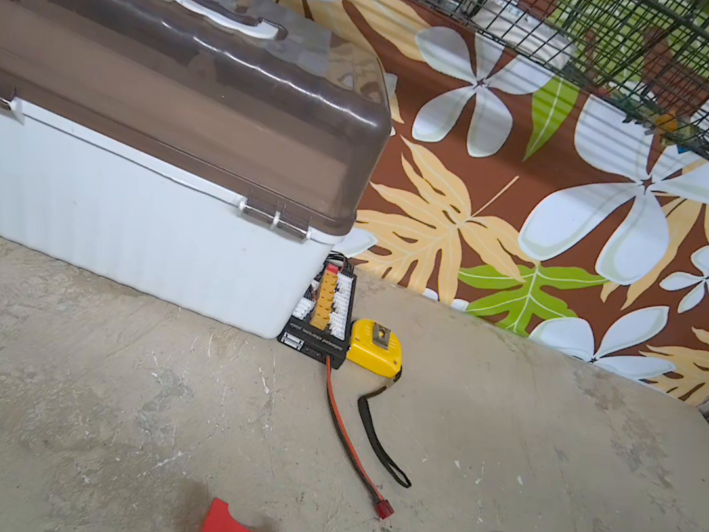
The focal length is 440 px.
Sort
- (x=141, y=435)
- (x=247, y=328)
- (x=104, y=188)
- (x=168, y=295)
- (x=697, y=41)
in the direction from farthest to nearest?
1. (x=697, y=41)
2. (x=247, y=328)
3. (x=168, y=295)
4. (x=104, y=188)
5. (x=141, y=435)

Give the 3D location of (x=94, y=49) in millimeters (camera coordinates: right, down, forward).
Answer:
(-166, -129, 268)

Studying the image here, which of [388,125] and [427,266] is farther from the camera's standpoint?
[427,266]

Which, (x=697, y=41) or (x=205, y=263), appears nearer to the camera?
(x=205, y=263)

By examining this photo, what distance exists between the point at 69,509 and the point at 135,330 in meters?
0.146

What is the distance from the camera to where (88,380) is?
0.968 feet

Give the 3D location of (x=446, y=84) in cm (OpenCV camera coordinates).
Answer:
(9.0, -17.5, 51.1)

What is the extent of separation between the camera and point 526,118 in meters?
0.538

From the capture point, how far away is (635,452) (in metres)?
0.589

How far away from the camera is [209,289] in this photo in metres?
0.370

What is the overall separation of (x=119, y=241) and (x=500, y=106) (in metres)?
0.414

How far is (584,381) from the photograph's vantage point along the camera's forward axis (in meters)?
0.655

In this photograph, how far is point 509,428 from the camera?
1.646 feet

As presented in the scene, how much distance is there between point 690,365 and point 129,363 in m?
0.802

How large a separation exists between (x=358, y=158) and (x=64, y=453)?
0.271 metres

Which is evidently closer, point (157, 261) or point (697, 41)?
point (157, 261)

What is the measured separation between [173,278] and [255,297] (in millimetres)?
72

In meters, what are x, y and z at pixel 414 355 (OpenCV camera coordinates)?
(0.063, 0.096, 0.513)

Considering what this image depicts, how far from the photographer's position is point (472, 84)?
0.513 meters

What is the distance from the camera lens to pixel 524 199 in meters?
0.590

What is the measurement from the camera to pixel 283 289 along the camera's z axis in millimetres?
370

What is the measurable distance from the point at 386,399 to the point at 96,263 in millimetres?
297

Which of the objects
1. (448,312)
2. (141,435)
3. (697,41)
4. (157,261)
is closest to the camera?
(141,435)
